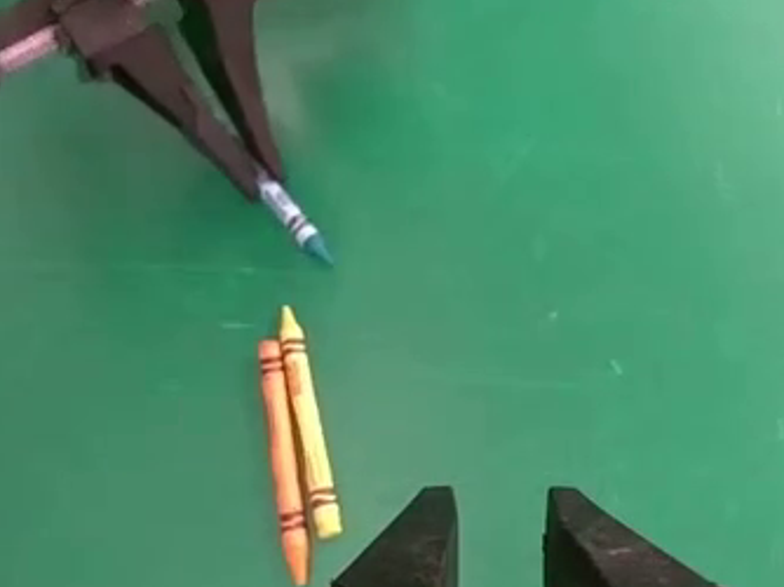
Gripper-to-blue crayon at [275, 198] alignment offset, please. Report lengths in millimetres. Format: JSON Use signs: + is right and up.
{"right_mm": -77, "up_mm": 24}
The yellow crayon at [292, 336] is to the right of the end effector, true? Format: JSON
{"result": false}
Tell me how far into the scene the yellow crayon at [292, 336] sits, measured from the camera. Report lengths in millimetres. Format: JSON
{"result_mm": 293}
